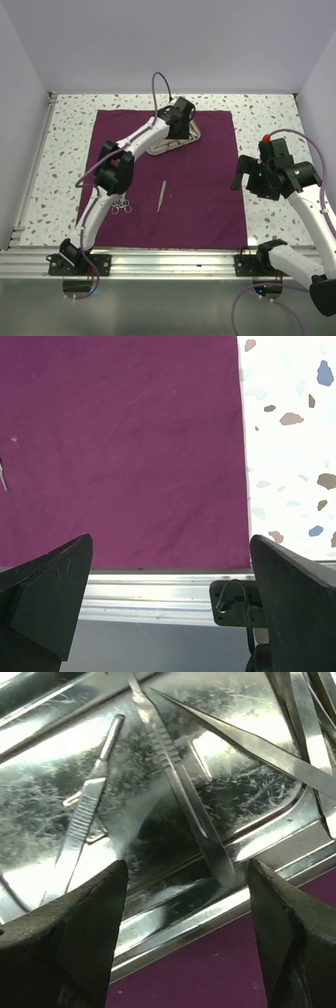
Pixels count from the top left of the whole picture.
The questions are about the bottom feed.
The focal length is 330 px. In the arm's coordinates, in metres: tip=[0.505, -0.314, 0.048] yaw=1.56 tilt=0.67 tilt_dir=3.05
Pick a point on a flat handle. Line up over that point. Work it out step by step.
Flat handle: pixel (88, 812)
Where the gripper would land: (187, 849)
Gap right in the image ~ -0.050 m
Gap up in the image ~ 0.019 m
Image right, in the arm's axes = (cos(yaw), sin(yaw)) = (cos(1.56), sin(1.56)) = (0.011, 1.000)
Image up, in the arm's axes = (-sin(yaw), cos(yaw)) = (-1.000, 0.011)
Move = gap right * image right + gap up * image up = -0.050 * (0.011, 1.000) + 0.019 * (-1.000, 0.011) = (-0.020, -0.050) m
Goal = tip + move = (0.505, -0.314) + (-0.020, -0.050) = (0.485, -0.364) m
Length of the move = sqrt((-0.020)**2 + (-0.050)**2) = 0.054 m
Lined up already (within 0.02 m)? 0.054 >= 0.02, so no
